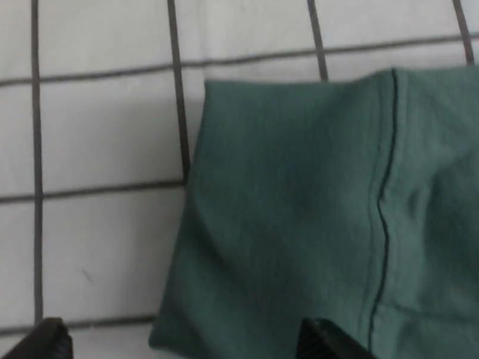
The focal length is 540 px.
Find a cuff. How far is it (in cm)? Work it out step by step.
Position in the image: (278, 209)
Endpoints: (185, 203), (385, 248)
Apparent span = √((385 − 185)² + (248 − 203)²) = 205 px
Real span ≈ 6.1 cm
Distance from the camera = focal length × real span / apparent span = 540 × 6.1 / 205 = 16.1 cm
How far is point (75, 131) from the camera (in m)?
0.183
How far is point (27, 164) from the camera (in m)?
0.180
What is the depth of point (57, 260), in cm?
16.9
